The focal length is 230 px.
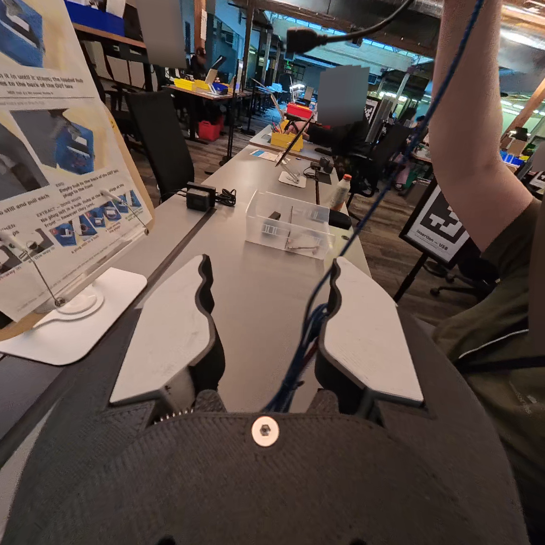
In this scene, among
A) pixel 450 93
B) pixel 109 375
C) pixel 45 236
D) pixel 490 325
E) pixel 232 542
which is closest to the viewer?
pixel 232 542

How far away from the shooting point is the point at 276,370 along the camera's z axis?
1.401 ft

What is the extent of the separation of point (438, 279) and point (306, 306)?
2322mm

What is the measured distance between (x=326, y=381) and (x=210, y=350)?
0.038 m

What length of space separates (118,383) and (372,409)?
0.227ft

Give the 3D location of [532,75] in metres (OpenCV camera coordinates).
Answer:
(5.320, -4.042, 4.681)

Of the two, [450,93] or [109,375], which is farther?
[450,93]

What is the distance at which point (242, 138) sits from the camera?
496.5 centimetres

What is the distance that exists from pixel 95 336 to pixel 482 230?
2.311ft

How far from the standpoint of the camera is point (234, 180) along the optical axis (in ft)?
3.964

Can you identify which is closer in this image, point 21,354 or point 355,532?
point 355,532

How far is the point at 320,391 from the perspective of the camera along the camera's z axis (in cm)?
6.1

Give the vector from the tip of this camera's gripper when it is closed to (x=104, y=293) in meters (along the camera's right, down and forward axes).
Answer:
(-0.346, 0.053, 0.327)

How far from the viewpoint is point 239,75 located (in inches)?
110.33

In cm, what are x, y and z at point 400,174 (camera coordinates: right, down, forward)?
(238.1, -181.6, 424.7)

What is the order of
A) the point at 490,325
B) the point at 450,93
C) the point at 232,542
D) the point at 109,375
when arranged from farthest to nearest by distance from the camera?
the point at 490,325 → the point at 450,93 → the point at 109,375 → the point at 232,542

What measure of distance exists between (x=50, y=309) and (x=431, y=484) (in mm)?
388

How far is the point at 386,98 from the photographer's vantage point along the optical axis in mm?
1703

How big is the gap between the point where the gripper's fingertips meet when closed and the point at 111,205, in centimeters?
37.1

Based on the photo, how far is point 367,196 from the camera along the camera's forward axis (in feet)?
7.910

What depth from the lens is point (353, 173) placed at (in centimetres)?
219.8

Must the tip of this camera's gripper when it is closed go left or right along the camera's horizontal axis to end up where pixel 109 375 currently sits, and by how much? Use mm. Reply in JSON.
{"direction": "left", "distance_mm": 46}

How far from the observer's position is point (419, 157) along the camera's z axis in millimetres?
3886

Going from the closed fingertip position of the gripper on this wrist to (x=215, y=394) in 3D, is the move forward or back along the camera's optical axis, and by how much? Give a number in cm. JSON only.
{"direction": "back", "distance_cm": 8.4}

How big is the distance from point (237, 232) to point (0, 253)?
22.56 inches

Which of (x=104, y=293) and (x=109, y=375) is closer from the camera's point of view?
(x=109, y=375)

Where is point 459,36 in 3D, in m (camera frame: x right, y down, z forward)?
(0.228, -0.287, 0.278)
